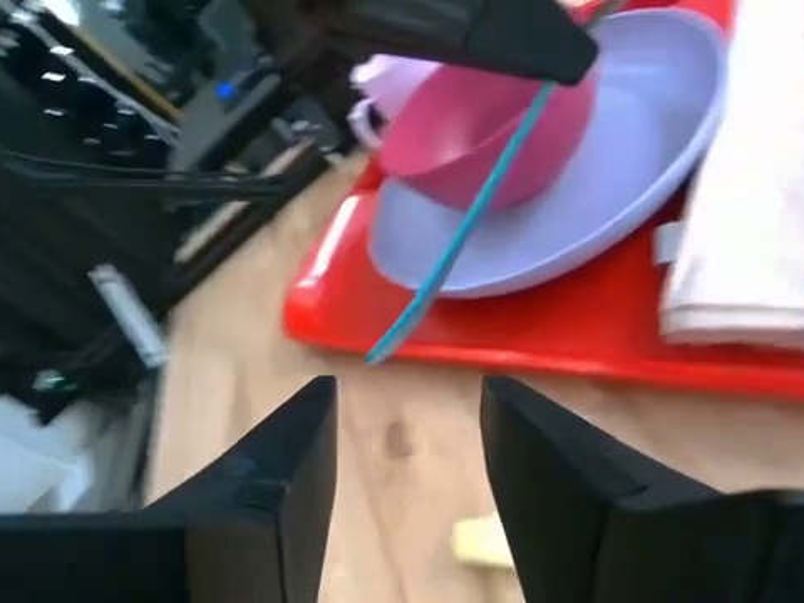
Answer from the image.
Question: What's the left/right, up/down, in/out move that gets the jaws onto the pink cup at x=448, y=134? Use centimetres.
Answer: right by 5.8; up by 3.1; forward by 33.6

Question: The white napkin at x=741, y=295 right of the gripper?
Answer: yep

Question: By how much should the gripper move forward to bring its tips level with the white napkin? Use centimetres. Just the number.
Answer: 12.2

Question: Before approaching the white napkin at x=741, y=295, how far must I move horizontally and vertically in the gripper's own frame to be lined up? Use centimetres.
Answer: right by 15.5; down by 2.3

